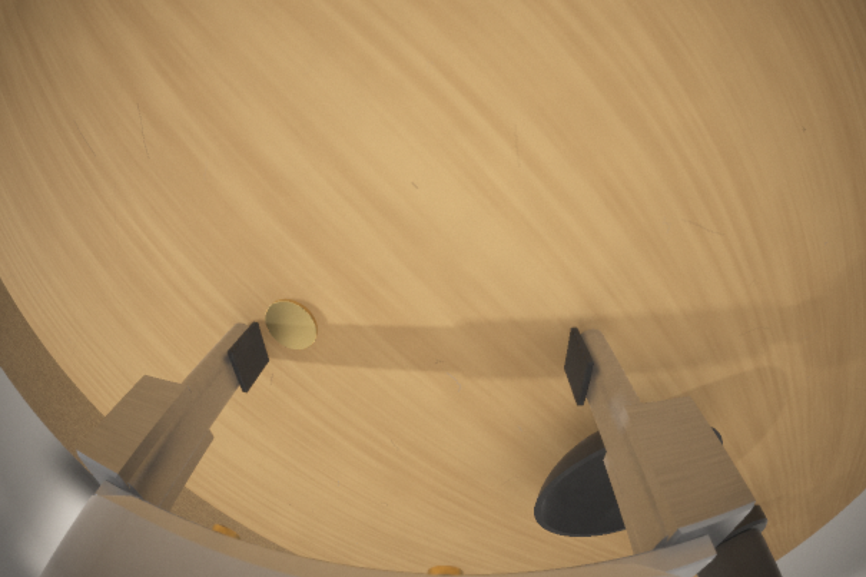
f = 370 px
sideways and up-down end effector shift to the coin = 4.0cm to the left, then 0.9cm up
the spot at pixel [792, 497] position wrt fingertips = 35.9cm to the right, then 23.2cm down, then 0.7cm forward
